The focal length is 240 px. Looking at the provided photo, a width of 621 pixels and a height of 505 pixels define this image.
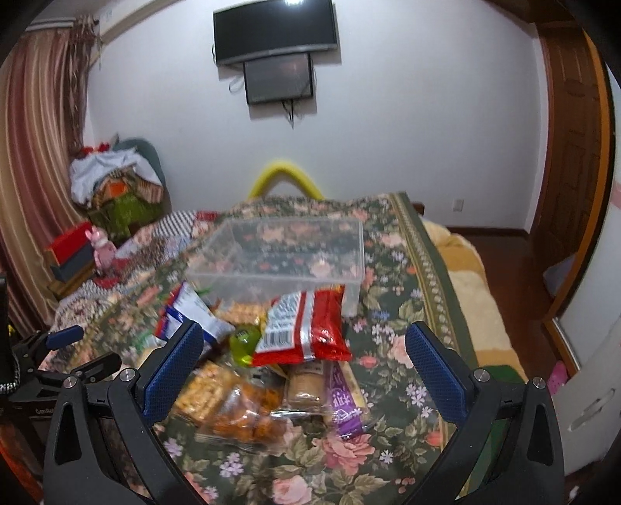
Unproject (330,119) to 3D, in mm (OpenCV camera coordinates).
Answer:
(164, -835, 1275)

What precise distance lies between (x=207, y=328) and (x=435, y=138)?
5.353ft

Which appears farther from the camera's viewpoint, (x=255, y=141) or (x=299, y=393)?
(x=255, y=141)

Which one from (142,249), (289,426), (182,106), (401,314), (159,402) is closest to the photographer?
(159,402)

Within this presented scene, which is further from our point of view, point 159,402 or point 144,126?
point 144,126

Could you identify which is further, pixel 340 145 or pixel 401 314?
pixel 340 145

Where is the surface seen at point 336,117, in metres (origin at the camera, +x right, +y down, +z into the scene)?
(0.201, -0.843, 1.265)

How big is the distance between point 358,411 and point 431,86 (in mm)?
1671

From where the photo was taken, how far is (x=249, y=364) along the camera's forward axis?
26.7 cm

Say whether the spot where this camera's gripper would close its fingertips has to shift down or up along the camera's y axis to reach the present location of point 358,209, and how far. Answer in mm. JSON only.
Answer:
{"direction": "up", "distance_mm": 172}

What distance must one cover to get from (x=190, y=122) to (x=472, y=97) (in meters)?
1.914

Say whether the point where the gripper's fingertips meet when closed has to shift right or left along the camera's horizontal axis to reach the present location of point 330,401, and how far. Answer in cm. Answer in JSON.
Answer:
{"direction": "right", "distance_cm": 2.4}

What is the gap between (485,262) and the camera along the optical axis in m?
1.328

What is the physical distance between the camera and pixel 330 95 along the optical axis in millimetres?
1188

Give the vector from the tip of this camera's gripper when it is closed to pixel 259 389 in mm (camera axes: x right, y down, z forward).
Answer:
(-44, 92, 77)

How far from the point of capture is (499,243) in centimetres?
148.2

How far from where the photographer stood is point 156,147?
4.581 feet

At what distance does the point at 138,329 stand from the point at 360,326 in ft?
1.181

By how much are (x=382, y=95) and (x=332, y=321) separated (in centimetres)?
146.6

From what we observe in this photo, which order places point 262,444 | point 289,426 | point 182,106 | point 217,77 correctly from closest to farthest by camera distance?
point 262,444, point 289,426, point 217,77, point 182,106

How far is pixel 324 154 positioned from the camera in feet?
4.599

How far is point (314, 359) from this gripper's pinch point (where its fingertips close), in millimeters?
98

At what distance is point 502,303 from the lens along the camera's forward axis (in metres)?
1.025

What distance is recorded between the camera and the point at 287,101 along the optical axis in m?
1.218

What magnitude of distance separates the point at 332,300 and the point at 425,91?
1.551 meters

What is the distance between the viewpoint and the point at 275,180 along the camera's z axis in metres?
1.504

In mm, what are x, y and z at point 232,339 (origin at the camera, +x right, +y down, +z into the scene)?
(-84, 96, 265)
